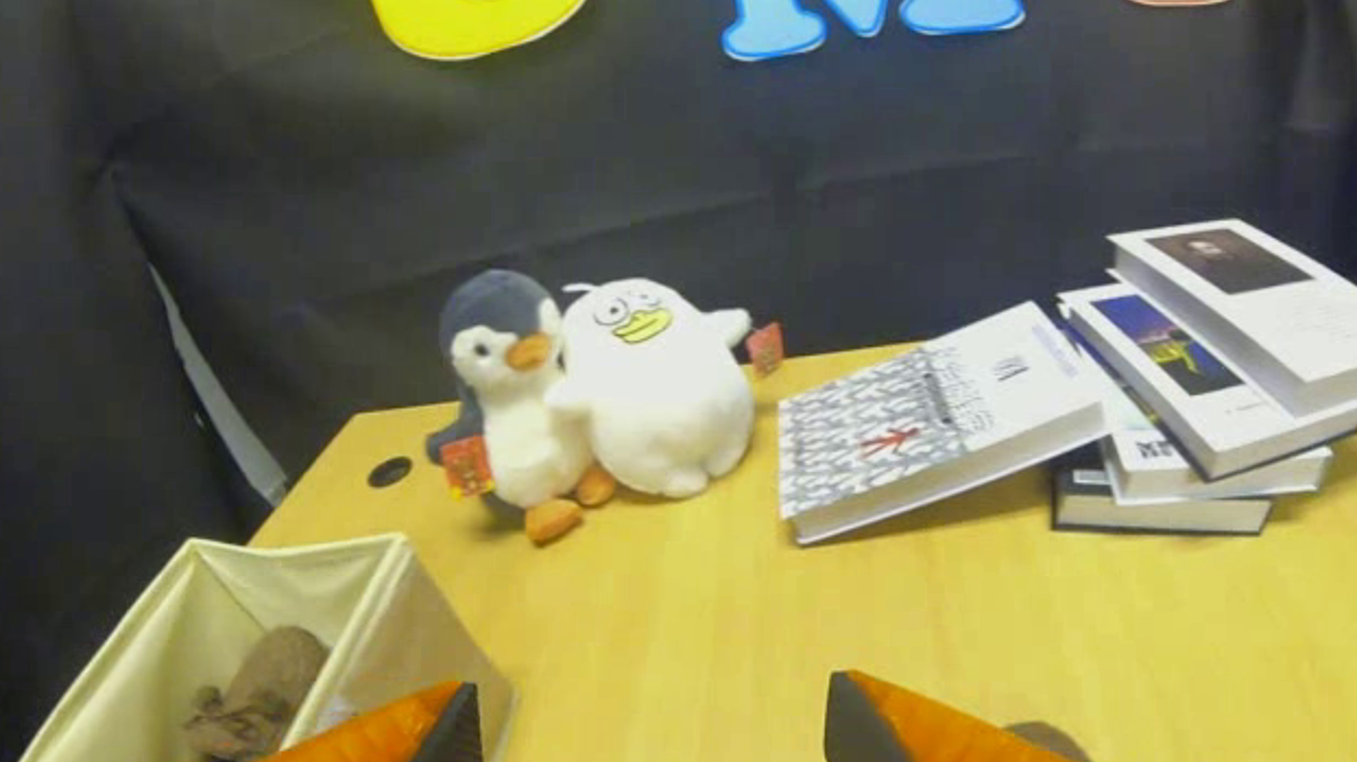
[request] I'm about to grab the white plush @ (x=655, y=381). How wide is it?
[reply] 15.5 centimeters.
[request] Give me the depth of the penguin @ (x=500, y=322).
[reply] 53.3 centimeters.
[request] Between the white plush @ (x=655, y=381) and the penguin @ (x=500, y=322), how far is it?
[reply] 13.0 centimeters.
